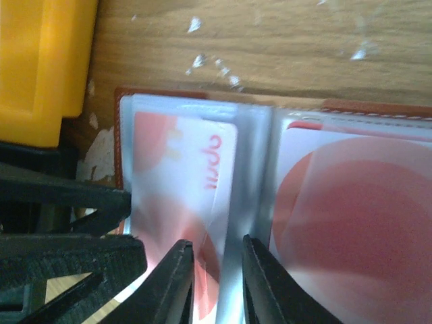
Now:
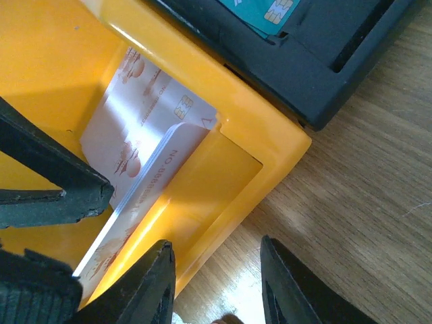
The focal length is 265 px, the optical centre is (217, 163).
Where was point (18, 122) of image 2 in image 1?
moved
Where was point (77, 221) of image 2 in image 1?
moved
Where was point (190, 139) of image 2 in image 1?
moved
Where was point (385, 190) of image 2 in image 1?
out of view
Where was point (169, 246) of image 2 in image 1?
on the gripper
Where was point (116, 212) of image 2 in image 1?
moved
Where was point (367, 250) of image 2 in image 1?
out of view
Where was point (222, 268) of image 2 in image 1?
[116, 62]
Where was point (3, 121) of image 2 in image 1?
moved
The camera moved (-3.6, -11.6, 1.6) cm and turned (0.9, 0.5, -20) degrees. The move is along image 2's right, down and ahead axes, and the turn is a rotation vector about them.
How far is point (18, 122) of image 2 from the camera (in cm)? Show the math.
In image 1: it moved, so can't triangulate
Depth by eye ≈ 8.0 cm
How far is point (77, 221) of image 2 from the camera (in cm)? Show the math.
In image 1: it moved, so can't triangulate
Depth by eye ≈ 9.6 cm
